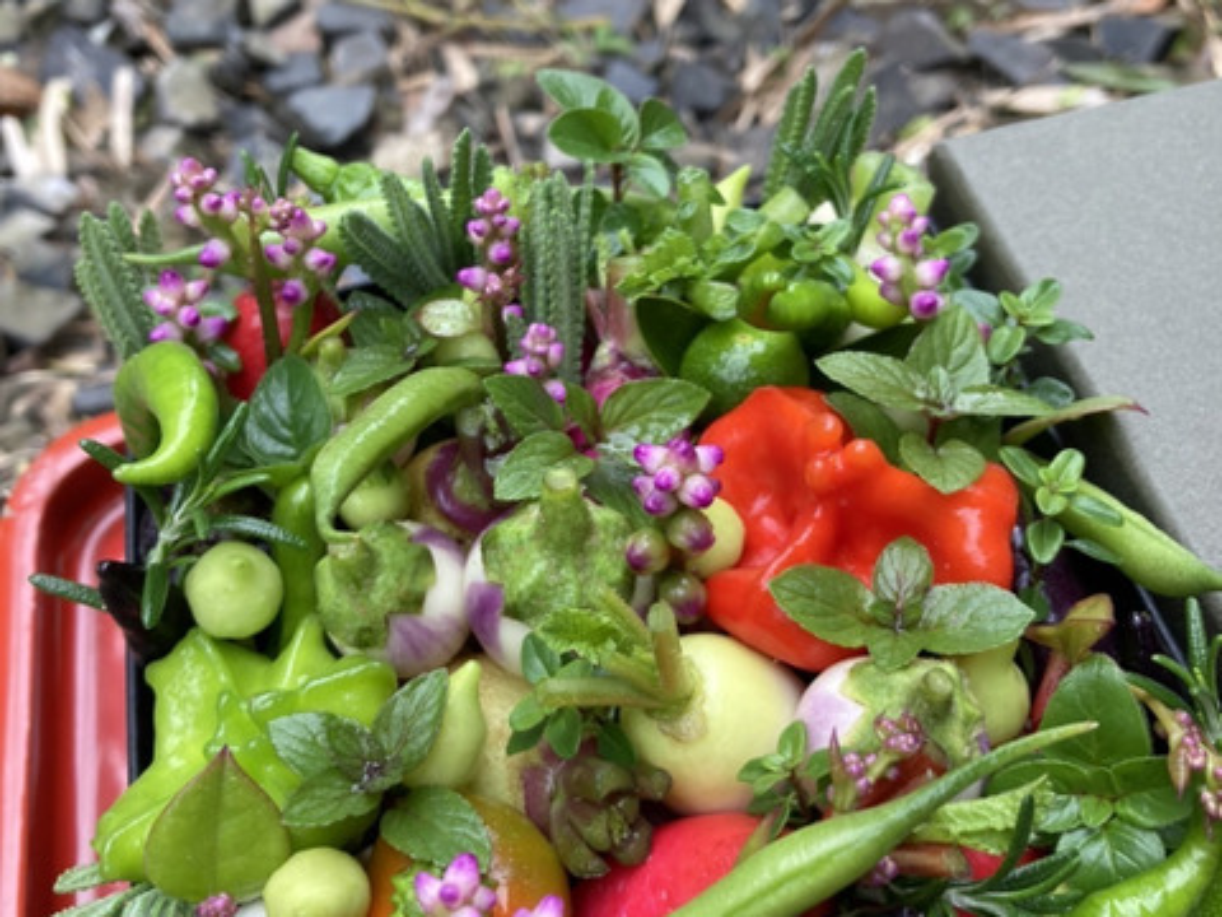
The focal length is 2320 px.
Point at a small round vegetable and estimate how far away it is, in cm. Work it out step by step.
Pixel: (716, 724)
Opposite edges: (668, 803), (759, 653)
Span in the image = √((759 − 668)² + (803 − 653)²) = 175 px
Actual span ≈ 2.8 cm
Distance from the camera = focal length × actual span ÷ span in the image = 2320 × 2.8 ÷ 175 = 37.1 cm
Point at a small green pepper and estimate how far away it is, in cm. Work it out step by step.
Pixel: (235, 722)
Opposite edges: (95, 834), (365, 658)
Span in the image = √((365 − 95)² + (834 − 658)²) = 322 px
Actual span ≈ 5.3 cm
Distance from the camera = focal length × actual span ÷ span in the image = 2320 × 5.3 ÷ 322 = 38.2 cm
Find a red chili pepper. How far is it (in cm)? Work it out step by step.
Pixel: (836, 515)
Opposite edges: (721, 495), (1011, 528)
Span in the image = √((1011 − 721)² + (528 − 495)²) = 292 px
Actual span ≈ 4.8 cm
Distance from the camera = focal length × actual span ÷ span in the image = 2320 × 4.8 ÷ 292 = 38.1 cm
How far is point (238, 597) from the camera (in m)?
0.38
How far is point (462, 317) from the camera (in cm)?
39.0
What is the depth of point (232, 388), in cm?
42.0
